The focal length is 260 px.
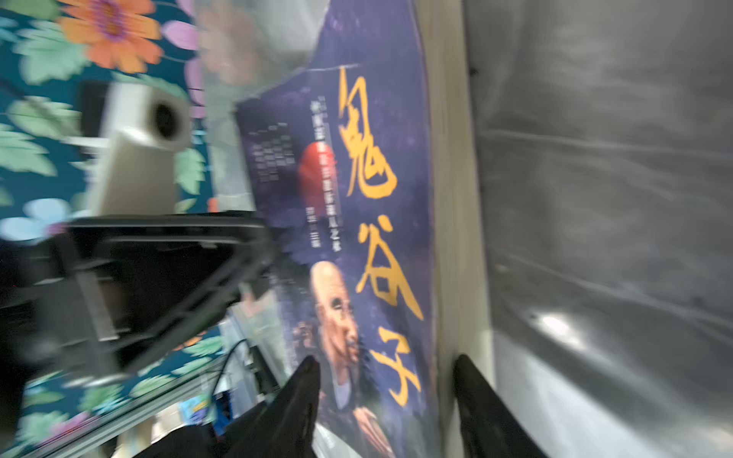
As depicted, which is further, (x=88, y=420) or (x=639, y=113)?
(x=88, y=420)

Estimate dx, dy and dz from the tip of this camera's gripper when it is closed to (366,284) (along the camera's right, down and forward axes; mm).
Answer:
(-6, -24, 23)

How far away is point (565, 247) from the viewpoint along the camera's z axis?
0.270ft

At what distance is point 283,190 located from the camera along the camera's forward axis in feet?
0.486

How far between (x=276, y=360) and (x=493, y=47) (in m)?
0.383

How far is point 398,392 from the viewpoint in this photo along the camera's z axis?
11.1cm

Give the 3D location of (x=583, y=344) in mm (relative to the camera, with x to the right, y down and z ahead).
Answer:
(65, 38, 84)

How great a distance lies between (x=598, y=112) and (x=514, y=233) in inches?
1.60

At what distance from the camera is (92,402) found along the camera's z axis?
48.8 cm

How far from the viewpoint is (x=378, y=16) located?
3.46 inches

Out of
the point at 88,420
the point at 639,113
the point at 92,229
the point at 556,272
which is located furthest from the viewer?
the point at 88,420

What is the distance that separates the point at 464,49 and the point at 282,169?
0.105 m

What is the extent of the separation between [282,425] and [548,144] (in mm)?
106

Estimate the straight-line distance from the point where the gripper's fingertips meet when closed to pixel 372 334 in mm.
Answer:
25

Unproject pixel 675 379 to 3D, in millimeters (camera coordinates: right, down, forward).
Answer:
(80, 41, 70)

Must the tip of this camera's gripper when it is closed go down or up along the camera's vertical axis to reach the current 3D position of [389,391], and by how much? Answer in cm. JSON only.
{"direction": "down", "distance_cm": 2.1}

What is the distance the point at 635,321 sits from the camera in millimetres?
74

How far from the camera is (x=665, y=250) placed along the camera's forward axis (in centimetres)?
6.7

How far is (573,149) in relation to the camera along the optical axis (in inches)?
2.99

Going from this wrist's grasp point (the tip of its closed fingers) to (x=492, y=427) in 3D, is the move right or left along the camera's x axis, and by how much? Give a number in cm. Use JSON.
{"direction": "right", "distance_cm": 2.9}

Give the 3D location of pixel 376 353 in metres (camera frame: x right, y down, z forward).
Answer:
(-0.003, 0.057, 0.119)

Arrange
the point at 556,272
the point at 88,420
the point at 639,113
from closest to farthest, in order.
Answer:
the point at 639,113 → the point at 556,272 → the point at 88,420

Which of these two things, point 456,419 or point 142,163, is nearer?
point 456,419

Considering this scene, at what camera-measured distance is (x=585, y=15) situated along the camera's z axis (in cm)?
6.8

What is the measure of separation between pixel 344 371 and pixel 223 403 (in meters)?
0.432
